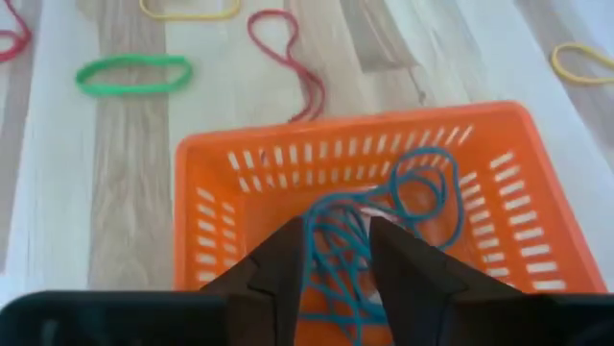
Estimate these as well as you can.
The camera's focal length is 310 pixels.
Tell me the along-axis distance from the gripper's tips to the basket located at <254, 174>.

0.053 m

how much do we translate the arm in the plane normal to the approach direction to target the basket located at <254, 174>

left: 0.038 m; up: 0.000 m

